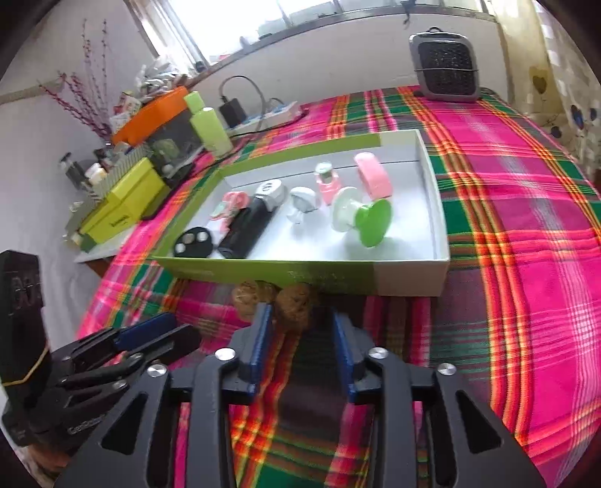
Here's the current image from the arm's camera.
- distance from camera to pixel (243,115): 48 centimeters
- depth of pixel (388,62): 40 centimeters
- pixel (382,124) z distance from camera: 27 centimeters
